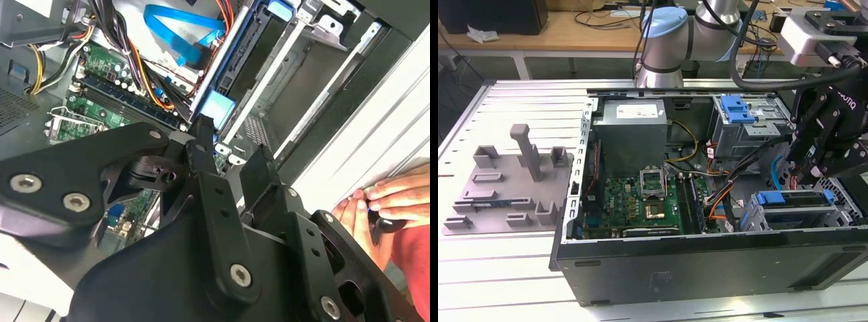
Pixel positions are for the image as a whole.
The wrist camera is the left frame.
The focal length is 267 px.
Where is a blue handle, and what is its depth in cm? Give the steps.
Location: (216, 106)
Opposite edges: (203, 103), (228, 117)
Size in pixels = √((228 − 203)² + (117 − 103)²) = 29 px
Physical size ≈ 2.3 cm
Depth = focal length × physical size ÷ size in pixels = 267 × 2.3 ÷ 29 = 21.2 cm
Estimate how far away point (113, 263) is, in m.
0.06
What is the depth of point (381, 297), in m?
0.09
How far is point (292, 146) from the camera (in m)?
0.21
